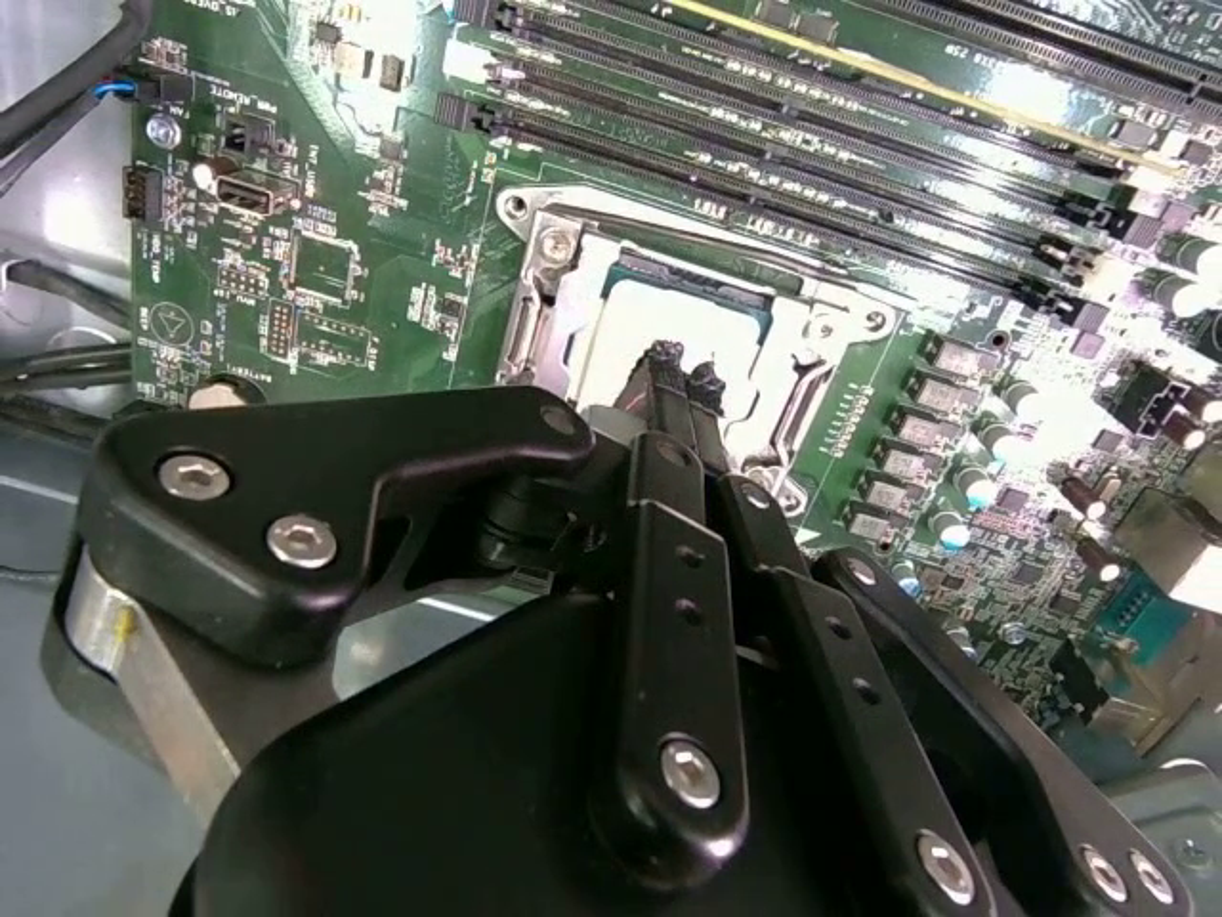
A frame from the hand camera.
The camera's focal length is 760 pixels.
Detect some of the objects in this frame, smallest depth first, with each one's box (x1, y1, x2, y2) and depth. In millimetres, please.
- black cable: [0, 0, 153, 155], 150 mm
- black memory slot: [865, 0, 1222, 120], 154 mm
- black memory slot: [529, 15, 1062, 216], 171 mm
- silver capacitor: [1170, 237, 1222, 281], 172 mm
- silver capacitor: [1149, 275, 1220, 319], 176 mm
- black memory slot: [519, 65, 1041, 258], 176 mm
- black memory slot: [498, 109, 1020, 296], 181 mm
- green motherboard: [124, 0, 1222, 711], 182 mm
- silver capacitor: [1002, 380, 1046, 424], 190 mm
- silver capacitor: [978, 422, 1027, 462], 195 mm
- silver capacitor: [955, 466, 999, 510], 201 mm
- silver capacitor: [1075, 535, 1123, 583], 206 mm
- silver capacitor: [928, 510, 970, 552], 208 mm
- black cable: [6, 260, 128, 329], 218 mm
- black cable: [0, 344, 130, 382], 224 mm
- black cable: [0, 367, 132, 395], 225 mm
- black cable: [0, 394, 107, 449], 240 mm

